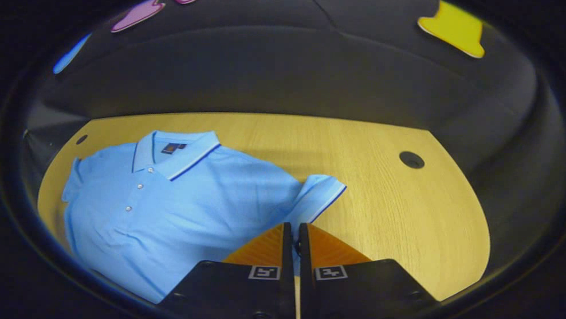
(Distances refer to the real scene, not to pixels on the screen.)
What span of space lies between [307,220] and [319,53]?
315 mm

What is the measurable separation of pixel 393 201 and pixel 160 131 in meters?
0.475

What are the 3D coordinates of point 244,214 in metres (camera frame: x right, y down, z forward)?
(-0.051, 0.082, 0.227)

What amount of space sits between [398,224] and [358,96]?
0.310 meters

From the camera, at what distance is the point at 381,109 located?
0.391m

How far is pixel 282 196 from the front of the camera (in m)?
0.250

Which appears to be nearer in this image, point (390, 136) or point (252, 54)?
point (252, 54)

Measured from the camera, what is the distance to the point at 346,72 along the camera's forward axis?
313 mm

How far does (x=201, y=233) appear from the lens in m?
0.199

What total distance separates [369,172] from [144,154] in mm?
414

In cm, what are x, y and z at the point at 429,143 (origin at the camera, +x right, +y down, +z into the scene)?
(41.5, -4.9, 39.6)

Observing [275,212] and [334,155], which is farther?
[334,155]

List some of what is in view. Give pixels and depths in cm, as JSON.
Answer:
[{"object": "sleeve", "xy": [322, 194], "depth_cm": 18.3}]

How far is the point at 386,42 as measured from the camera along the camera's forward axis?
9.34 inches

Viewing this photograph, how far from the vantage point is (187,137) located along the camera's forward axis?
323 millimetres

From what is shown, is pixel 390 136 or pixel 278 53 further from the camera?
pixel 390 136

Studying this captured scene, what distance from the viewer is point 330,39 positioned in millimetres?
254

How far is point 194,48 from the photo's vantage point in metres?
0.264
